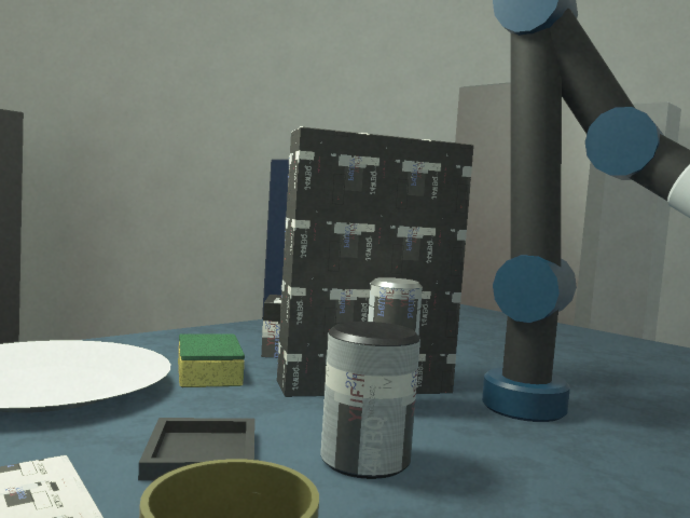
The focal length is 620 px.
Q1. Distance of the box near column 366, row 236 from the lens in centimetres?
A1. 66.3 cm.

Q2. Please tell me whether the tray near column 195, row 444 or pixel column 283, row 296 is farther from the camera.
A2. Pixel column 283, row 296.

Q3. How far does the camera sit from pixel column 440, row 309 in centimetres?
A3. 69.4 cm.

Q4. I need to know: is pixel column 583, row 494 over 20 cm from the camera?
A4. Yes.

Q5. So how far away from us is the can near column 370, row 398 in this picture in centimetres?
A5. 46.6 cm.

Q6. What's the z-distance of the plate near column 36, row 375 from the camera in centimetres?
A6. 67.1 cm.

Q7. At what distance from the camera does pixel column 673, row 414 appear in centimetres?
A7. 67.9 cm.

